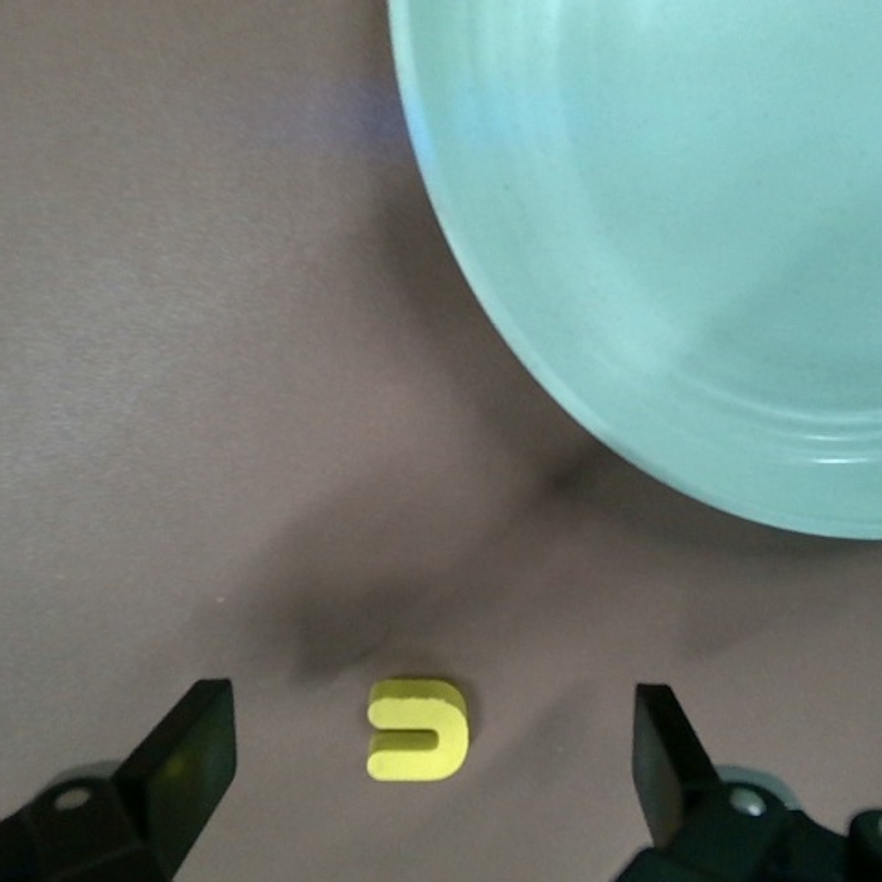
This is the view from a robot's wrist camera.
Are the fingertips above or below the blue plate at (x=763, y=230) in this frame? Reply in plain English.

In the frame, the fingertips are below the blue plate at (x=763, y=230).

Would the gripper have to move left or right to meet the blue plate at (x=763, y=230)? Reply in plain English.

Confirmed: right.

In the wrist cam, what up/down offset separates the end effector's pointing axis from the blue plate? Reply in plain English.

Roughly 10.6 cm up.

